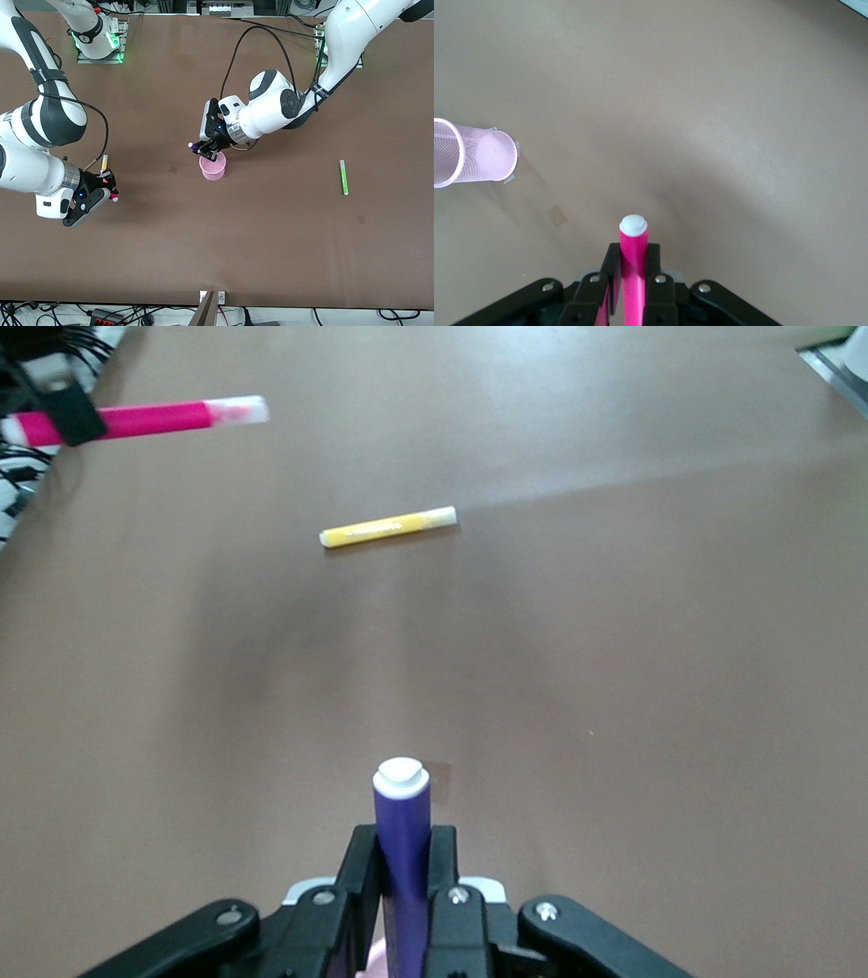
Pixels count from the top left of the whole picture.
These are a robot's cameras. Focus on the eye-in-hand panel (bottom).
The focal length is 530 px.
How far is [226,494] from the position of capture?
59.5 cm

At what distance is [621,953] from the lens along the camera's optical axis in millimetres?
96

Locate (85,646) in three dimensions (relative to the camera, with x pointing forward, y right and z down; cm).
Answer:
(48.3, -32.8, -1.0)

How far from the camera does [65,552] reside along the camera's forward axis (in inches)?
22.46

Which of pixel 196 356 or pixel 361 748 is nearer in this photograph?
pixel 361 748

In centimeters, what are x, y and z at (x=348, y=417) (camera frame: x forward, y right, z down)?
(65.6, -11.2, -30.1)

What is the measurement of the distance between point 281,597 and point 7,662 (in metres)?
0.262

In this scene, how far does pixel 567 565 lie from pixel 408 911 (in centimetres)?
37.1

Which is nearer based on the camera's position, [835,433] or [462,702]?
[462,702]

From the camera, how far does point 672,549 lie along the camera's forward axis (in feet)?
1.507

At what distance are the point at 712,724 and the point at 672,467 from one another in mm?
289

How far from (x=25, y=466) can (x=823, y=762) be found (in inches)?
35.70

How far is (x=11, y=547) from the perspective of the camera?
58.8cm

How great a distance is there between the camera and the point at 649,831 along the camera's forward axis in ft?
1.071

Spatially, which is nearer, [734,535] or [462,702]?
[462,702]

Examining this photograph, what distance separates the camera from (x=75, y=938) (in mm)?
335

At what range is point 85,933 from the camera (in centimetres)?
33.5
